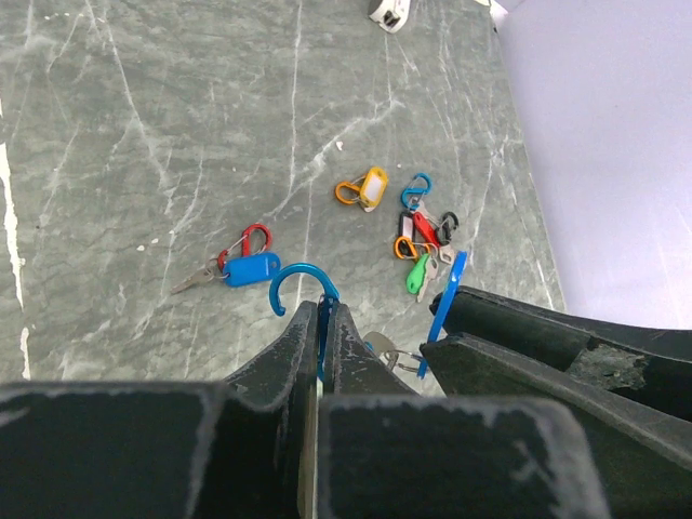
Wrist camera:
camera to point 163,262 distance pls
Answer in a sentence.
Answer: Point 163,262 sits 0.296 meters from the camera.
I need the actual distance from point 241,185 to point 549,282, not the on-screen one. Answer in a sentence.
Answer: Point 241,185 and point 549,282 sit about 0.446 meters from each other.
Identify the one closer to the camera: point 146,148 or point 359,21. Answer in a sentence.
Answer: Comparing point 146,148 and point 359,21, the smaller distance from the camera belongs to point 146,148.
